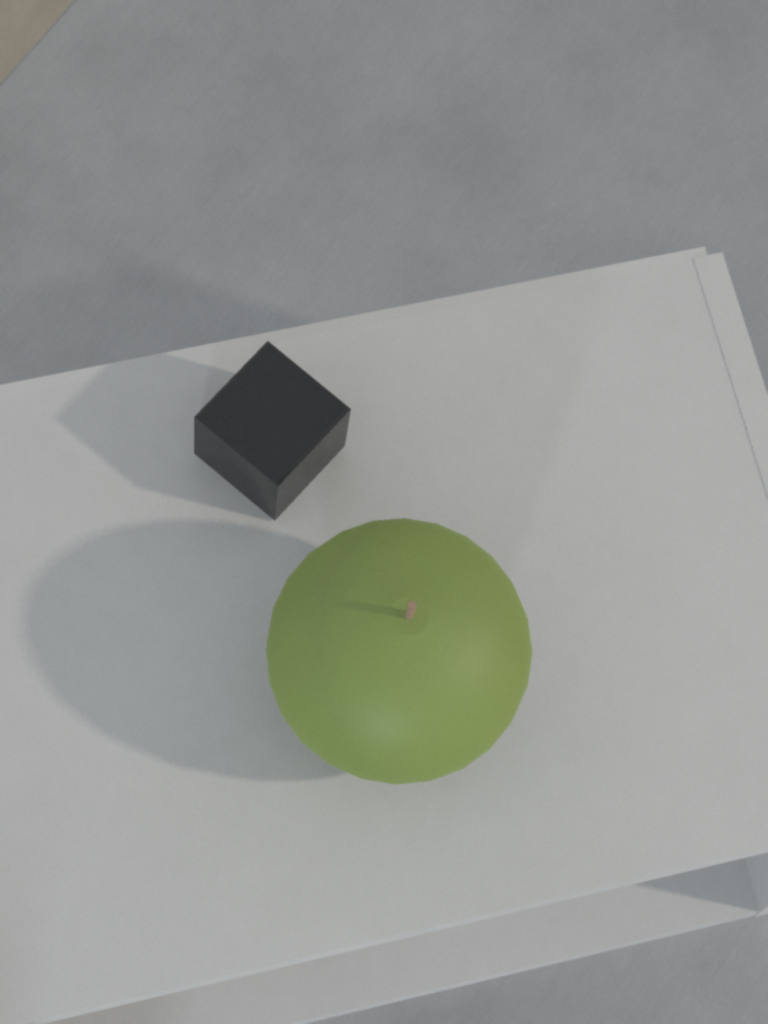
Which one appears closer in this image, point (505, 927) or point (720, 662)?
point (720, 662)

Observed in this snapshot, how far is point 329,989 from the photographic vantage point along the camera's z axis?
2.889ft

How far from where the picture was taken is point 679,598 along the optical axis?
2.546 feet

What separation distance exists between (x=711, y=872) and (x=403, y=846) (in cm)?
20.3

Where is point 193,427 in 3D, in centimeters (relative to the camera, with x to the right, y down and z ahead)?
(-6.2, -2.7, 78.3)

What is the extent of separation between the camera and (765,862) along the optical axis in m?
0.882

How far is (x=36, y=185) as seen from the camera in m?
0.990

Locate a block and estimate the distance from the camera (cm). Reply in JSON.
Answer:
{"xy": [271, 430], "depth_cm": 74.8}

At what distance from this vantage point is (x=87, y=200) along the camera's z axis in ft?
3.245

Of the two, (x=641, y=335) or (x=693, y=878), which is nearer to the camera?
(x=641, y=335)

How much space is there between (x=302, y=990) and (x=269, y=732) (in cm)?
16.6

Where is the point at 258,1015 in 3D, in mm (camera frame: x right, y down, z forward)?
(-45, 182, 876)

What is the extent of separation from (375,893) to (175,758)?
74 mm

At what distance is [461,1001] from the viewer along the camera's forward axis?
89.3 centimetres

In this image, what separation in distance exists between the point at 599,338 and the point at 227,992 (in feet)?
0.901

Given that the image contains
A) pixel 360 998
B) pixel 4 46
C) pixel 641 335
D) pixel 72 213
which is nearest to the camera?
pixel 641 335

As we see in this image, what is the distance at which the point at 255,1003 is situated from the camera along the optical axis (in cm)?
87.7

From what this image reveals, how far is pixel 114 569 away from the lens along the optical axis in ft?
2.510
